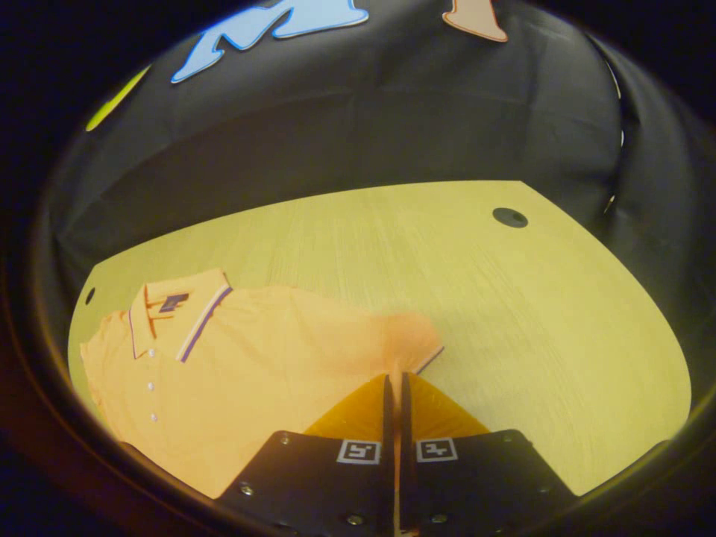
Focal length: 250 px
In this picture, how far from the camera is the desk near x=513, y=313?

16.9 cm

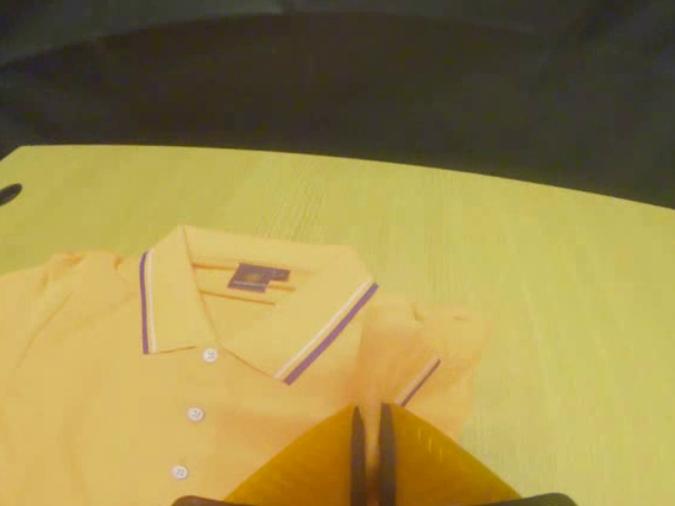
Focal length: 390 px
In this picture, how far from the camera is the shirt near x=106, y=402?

18.2 cm

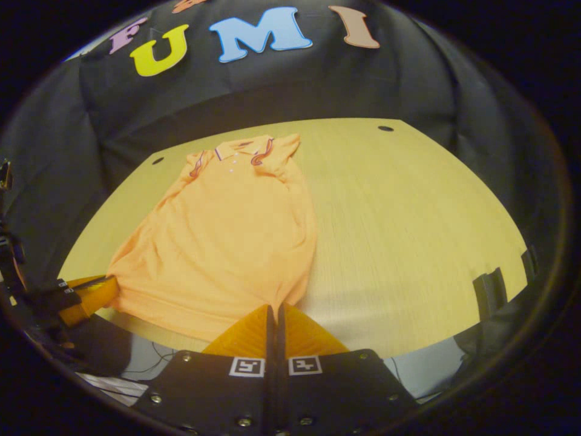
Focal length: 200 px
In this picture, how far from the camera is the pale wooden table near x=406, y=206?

26.9 cm

